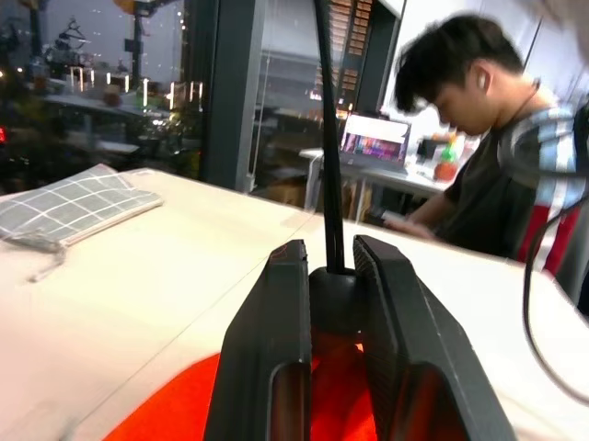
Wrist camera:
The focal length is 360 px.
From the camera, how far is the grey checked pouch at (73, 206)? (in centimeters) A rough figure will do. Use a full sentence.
Seen from the camera, the grey checked pouch at (73, 206) lies at a depth of 47 centimeters.
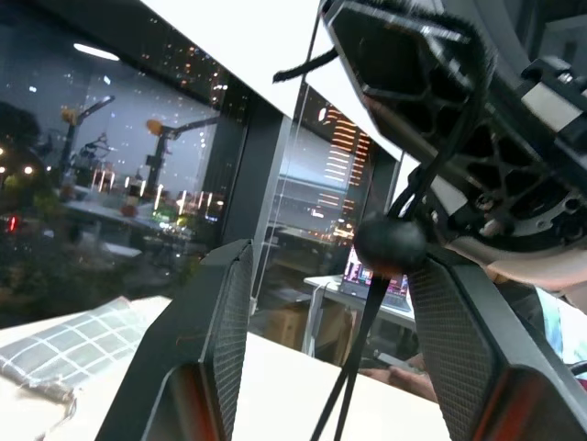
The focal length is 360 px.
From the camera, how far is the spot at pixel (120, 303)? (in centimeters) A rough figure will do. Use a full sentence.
Seen from the camera, the spot at pixel (120, 303) lies at a depth of 55 centimeters.
